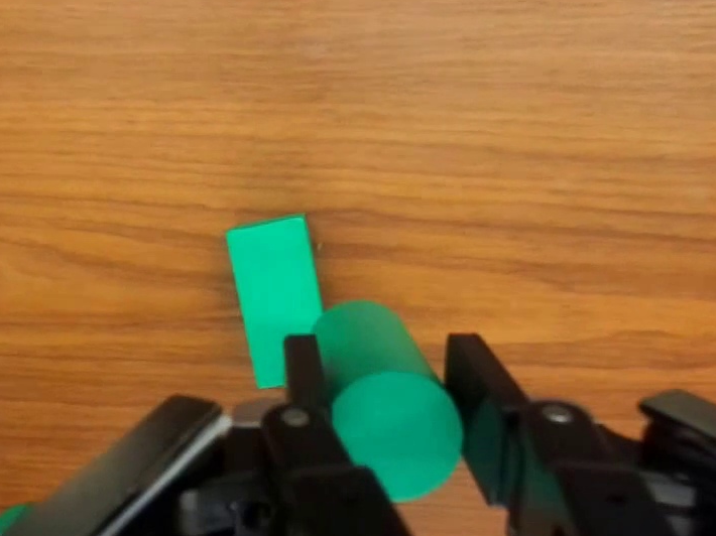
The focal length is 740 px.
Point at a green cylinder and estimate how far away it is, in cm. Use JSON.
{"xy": [395, 417], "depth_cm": 15.2}
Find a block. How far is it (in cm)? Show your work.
Position in the image: (270, 246)
Edges: (241, 310), (320, 294)
Size in the image = sqrt((320 - 241)^2 + (310 - 294)^2) = 81 px
Real size ≈ 2.9 cm
Depth = focal length * real size / size in the image = 740 * 2.9 / 81 = 26.5 cm
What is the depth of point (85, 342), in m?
0.31
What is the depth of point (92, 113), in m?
0.29
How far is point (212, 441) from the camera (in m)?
0.12
